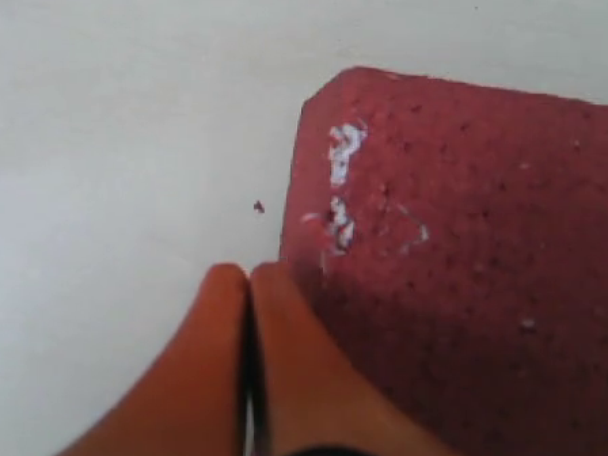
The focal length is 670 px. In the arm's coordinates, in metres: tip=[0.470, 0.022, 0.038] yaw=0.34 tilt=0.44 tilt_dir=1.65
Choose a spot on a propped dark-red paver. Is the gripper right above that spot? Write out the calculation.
Propped dark-red paver: at (501, 291)
Going straight down, the gripper lands at: (222, 276)
Offset right in the picture ≈ 0.047 m
Offset up in the picture ≈ 0.005 m (measured in the arm's xy plane; from this camera angle, the point appears below the landing spot)
Picture right, in the arm's axes = (cos(yaw), sin(yaw)) = (cos(0.34), sin(0.34)) = (0.943, 0.333)
Picture up, in the arm's axes = (-sin(yaw), cos(yaw)) = (-0.333, 0.943)
Move = offset right × picture right + offset up × picture up = 0.047 × (0.943, 0.333) + 0.005 × (-0.333, 0.943) = (0.043, 0.020) m
Goal = tip + move = (0.470, 0.022) + (0.043, 0.020) = (0.513, 0.042) m
Distance to move = √(0.043² + 0.020²) = 0.047 m
Lined up (within 0.02 m)? 0.047 ≥ 0.02, so no
